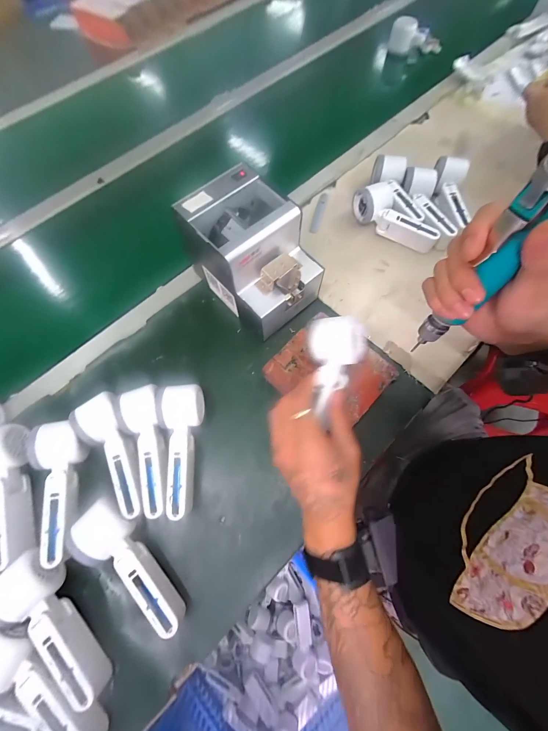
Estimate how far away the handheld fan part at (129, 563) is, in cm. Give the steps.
Opposite edges: (79, 517), (184, 614)
Physical size: about 16.9 cm
Apparent size = sqrt((184 - 79)^2 + (614 - 517)^2) = 143 px
Focal length: about 290 px
Distance from the camera = focal length * physical size / apparent size = 290 * 16.9 / 143 = 34.3 cm
